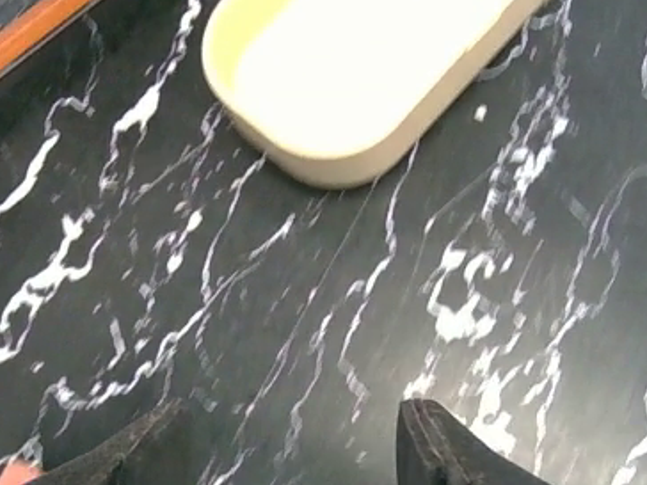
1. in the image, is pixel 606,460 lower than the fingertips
yes
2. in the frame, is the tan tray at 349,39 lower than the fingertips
no
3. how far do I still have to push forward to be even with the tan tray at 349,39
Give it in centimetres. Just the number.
24.5
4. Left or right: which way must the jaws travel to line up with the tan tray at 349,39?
right
